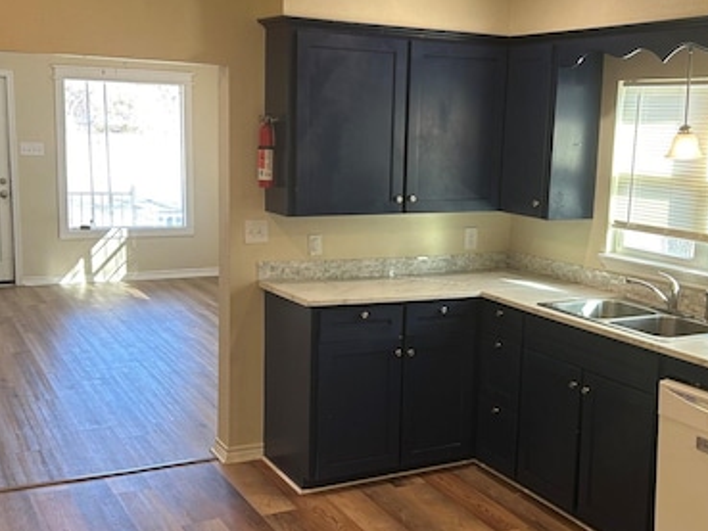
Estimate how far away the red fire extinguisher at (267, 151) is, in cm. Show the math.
Edge pixels: (267, 115), (265, 188)
Physical size ≈ 34.7 cm
Size in the image = √((267 - 265)² + (188 - 115)²) = 73 px
Focal length ≈ 890 px
Distance from the camera = focal length × physical size / size in the image = 890 × 34.7 / 73 = 423.1 cm
